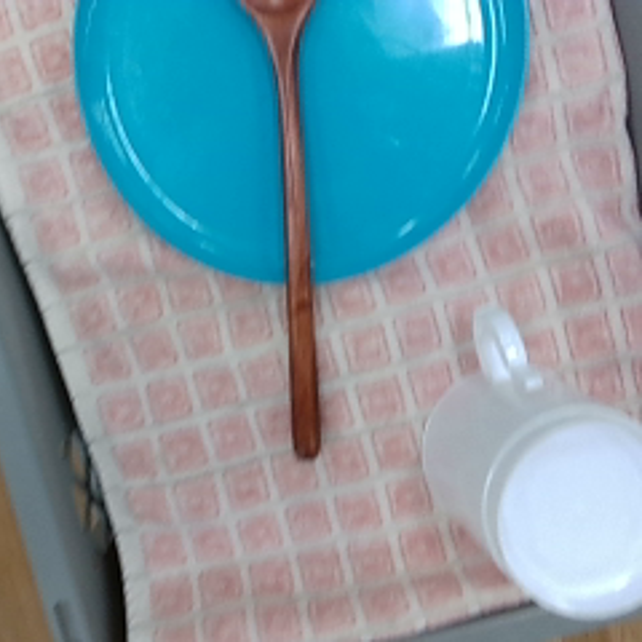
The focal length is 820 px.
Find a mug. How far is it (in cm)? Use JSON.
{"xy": [549, 482], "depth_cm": 26.9}
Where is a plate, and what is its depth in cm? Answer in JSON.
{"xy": [402, 135], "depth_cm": 33.0}
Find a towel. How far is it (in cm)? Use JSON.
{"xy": [161, 375], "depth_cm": 35.7}
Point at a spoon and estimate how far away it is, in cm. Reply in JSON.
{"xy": [295, 268], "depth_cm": 33.0}
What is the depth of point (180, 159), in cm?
33.6
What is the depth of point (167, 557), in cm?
36.4
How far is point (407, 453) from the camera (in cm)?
34.8
